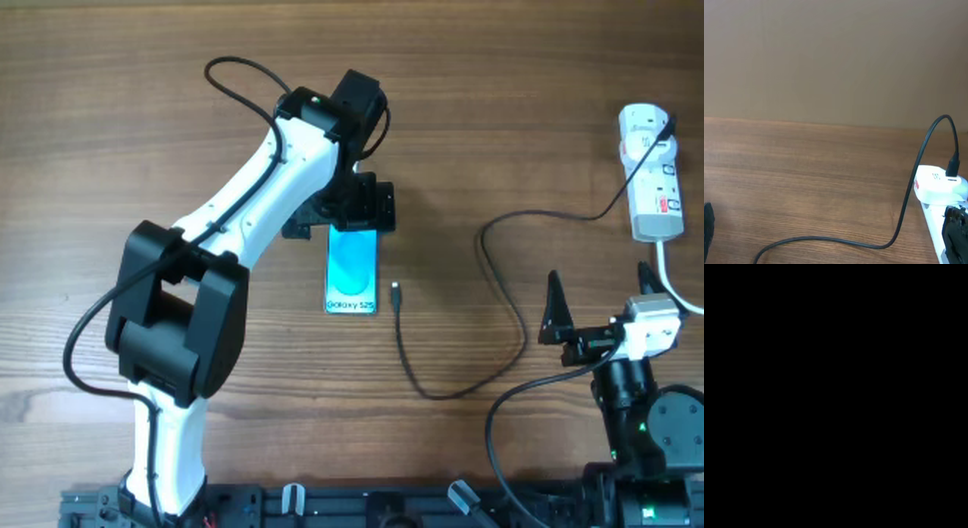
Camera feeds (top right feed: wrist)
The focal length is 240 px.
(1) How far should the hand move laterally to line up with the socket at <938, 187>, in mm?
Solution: right 151 millimetres
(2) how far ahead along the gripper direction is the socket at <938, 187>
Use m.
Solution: 0.198 metres
